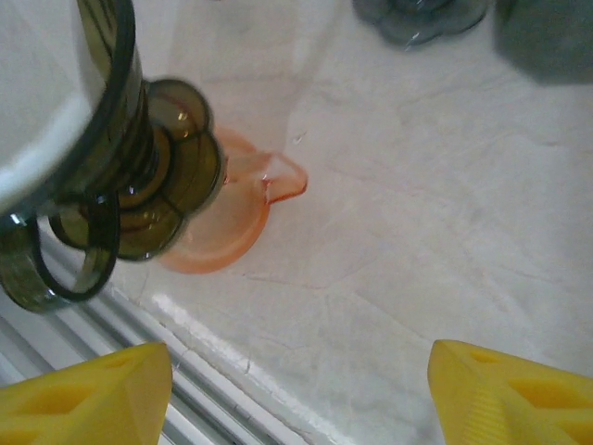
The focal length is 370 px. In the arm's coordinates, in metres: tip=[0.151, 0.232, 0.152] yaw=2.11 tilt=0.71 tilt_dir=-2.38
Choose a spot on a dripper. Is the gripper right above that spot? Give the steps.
Dripper: pixel (139, 185)
Where the gripper would land: (339, 330)
Error right in the picture ≈ -0.080 m
Error up in the picture ≈ 0.067 m
Picture right, in the arm's axes = (cos(yaw), sin(yaw)) = (cos(2.11), sin(2.11)) = (-0.513, 0.858)
Picture up, in the arm's axes = (-sin(yaw), cos(yaw)) = (-0.858, -0.513)
Move = error right * picture right + error up * picture up = -0.080 * (-0.513, 0.858) + 0.067 * (-0.858, -0.513) = (-0.016, -0.103) m
Target = tip + move = (0.151, 0.232) + (-0.016, -0.103) = (0.135, 0.129) m
Distance to move = sqrt((-0.016)^2 + (-0.103)^2) = 0.104 m
Lined up (within 0.02 m)? 0.104 >= 0.02, so no
